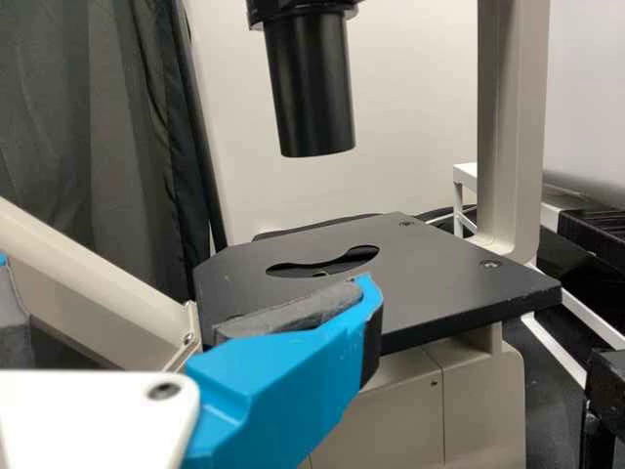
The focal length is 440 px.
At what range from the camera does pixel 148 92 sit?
35.89 inches

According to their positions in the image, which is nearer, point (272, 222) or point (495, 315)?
point (495, 315)

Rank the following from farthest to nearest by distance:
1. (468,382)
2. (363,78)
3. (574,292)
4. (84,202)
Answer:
1. (363,78)
2. (84,202)
3. (574,292)
4. (468,382)

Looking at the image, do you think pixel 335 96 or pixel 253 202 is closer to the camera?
pixel 335 96

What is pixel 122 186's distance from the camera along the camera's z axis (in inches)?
30.60

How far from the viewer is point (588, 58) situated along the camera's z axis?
343 millimetres

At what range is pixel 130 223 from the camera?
31.03 inches

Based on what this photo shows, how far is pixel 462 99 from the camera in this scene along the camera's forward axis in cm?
97.1

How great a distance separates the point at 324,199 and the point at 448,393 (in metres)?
0.773

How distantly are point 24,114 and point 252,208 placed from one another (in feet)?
1.627

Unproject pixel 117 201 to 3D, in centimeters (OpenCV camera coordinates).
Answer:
(-33.1, -5.1, 76.2)

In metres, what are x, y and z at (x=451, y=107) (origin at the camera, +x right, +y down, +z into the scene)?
(0.314, -0.271, 0.974)

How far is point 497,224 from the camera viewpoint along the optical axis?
1.047ft

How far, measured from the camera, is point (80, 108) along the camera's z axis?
2.319 ft

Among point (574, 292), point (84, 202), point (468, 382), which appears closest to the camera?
point (468, 382)

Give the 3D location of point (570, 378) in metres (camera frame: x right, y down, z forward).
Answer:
(0.247, 0.140, 0.418)

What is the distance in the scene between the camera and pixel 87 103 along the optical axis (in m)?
0.721

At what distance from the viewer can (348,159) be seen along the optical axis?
1.002 meters

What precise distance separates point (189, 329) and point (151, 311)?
0.024m

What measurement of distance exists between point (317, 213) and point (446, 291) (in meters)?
0.803

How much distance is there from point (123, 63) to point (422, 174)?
65.7 cm

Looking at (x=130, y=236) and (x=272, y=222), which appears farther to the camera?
(x=272, y=222)

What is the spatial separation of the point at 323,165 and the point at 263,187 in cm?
14.9
